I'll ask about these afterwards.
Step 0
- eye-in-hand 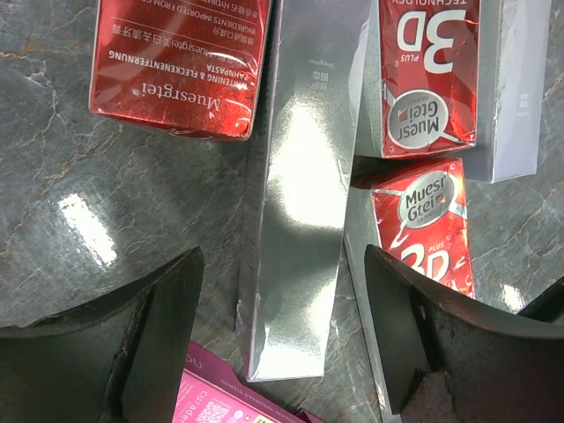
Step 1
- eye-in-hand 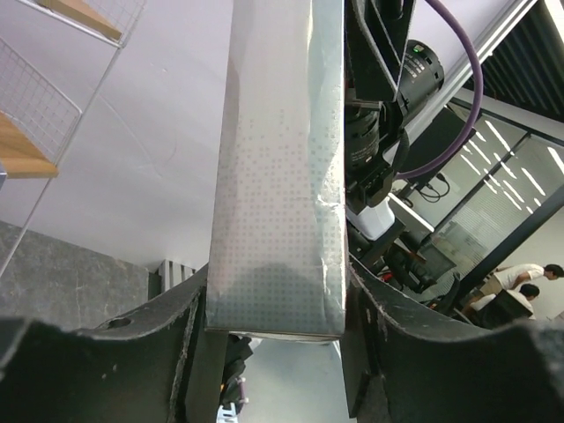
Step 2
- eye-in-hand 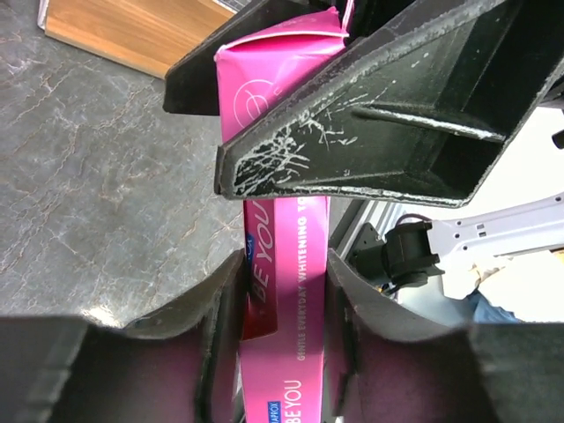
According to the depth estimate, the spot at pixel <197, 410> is 7.1 centimetres from the camera.
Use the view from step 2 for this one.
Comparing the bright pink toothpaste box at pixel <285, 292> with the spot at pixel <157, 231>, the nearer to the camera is the bright pink toothpaste box at pixel <285, 292>.
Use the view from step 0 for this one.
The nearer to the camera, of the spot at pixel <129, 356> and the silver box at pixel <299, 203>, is the spot at pixel <129, 356>.
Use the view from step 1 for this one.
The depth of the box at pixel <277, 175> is 10.1 centimetres.
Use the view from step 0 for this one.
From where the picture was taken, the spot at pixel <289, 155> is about 13.6 centimetres away.
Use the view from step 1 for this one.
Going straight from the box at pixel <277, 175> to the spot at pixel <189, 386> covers 5.9 centimetres.
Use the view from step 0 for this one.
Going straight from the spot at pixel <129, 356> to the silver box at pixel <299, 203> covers 8.2 centimetres.
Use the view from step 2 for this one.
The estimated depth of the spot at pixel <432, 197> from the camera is 10.6 centimetres.
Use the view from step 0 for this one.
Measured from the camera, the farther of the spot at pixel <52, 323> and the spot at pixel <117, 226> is the spot at pixel <117, 226>.
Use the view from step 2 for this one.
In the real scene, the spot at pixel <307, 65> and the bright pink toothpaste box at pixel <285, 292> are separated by 7.0 centimetres, point to point.
